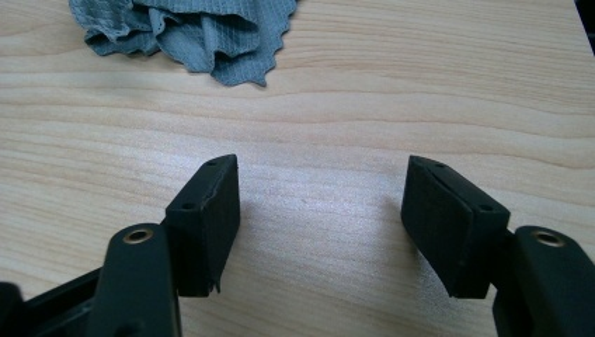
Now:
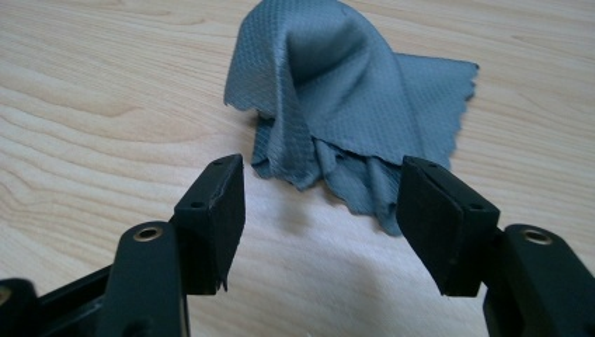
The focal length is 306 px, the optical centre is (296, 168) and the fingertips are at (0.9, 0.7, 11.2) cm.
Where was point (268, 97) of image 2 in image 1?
out of view
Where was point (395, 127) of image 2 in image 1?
out of view
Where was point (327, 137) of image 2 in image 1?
[159, 4]
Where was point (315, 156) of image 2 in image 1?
[147, 24]
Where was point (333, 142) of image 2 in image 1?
[164, 7]
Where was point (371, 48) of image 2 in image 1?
out of view
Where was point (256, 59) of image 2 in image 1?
out of view
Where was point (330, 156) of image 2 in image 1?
[159, 19]
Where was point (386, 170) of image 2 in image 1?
[216, 25]
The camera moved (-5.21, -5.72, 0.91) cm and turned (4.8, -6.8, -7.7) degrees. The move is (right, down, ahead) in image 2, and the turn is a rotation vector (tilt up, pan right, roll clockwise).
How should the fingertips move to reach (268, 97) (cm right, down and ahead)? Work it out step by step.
Match in image 1: out of view, so can't triangulate
Estimated depth ≈ 13.7 cm
Right of the camera = (x − centre x) × depth / focal length = (268 − 296) × 13.7 / 306 = -1.3 cm
Down from the camera = (y − centre y) × depth / focal length = (97 − 168) × 13.7 / 306 = -3.2 cm
From the fingertips = (right, down, depth) − fingertips = (-1.3, -3.2, 13.7) − (0.9, 0.7, 11.2) = (-2.2, -3.9, 2.5) cm
Between the fingers? no
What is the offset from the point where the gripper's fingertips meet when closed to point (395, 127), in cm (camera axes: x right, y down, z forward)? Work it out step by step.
Match in image 1: out of view, so can't triangulate
Estimated depth ≈ 14.8 cm
Right of the camera = (x − centre x) × depth / focal length = (395 − 296) × 14.8 / 306 = 4.8 cm
Down from the camera = (y − centre y) × depth / focal length = (127 − 168) × 14.8 / 306 = -2.0 cm
From the fingertips = (right, down, depth) − fingertips = (4.8, -2.0, 14.8) − (0.9, 0.7, 11.2) = (3.9, -2.7, 3.6) cm
Between the fingers? no
